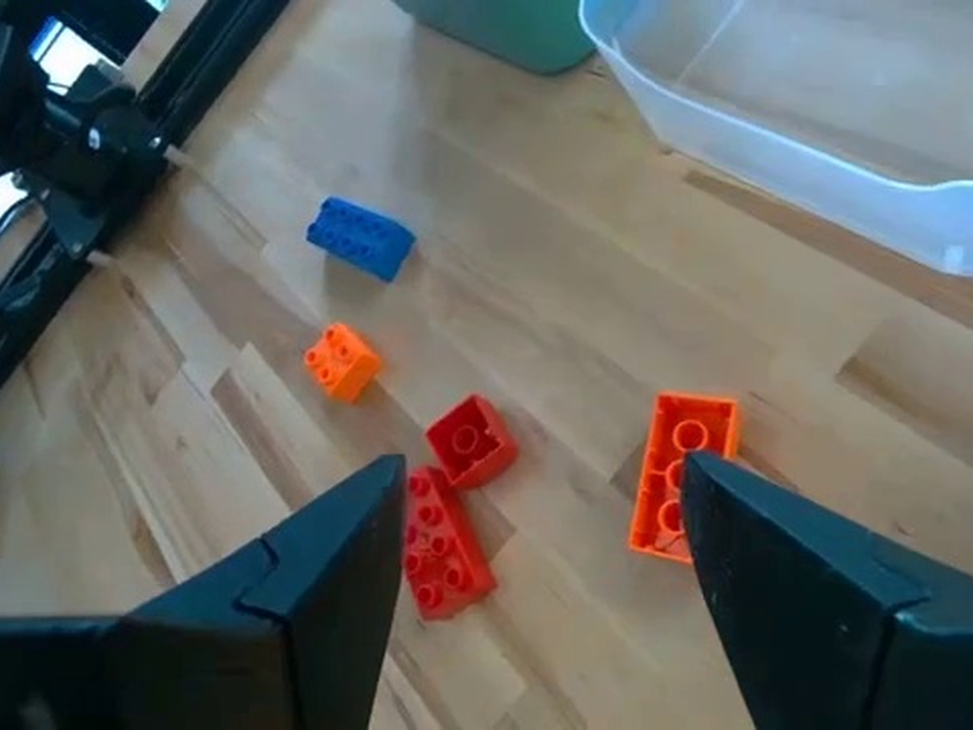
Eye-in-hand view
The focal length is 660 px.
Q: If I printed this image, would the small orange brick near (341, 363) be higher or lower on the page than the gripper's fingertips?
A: higher
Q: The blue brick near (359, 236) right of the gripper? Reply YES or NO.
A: NO
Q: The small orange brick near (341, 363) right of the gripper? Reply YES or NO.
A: NO
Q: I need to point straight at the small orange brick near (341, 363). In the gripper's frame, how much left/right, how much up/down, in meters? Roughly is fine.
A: left: 0.09; down: 0.07
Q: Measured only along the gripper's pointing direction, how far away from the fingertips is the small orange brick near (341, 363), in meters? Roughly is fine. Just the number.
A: 0.25
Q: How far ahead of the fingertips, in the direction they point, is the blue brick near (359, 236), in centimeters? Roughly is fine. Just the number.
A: 30
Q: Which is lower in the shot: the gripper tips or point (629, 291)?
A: the gripper tips
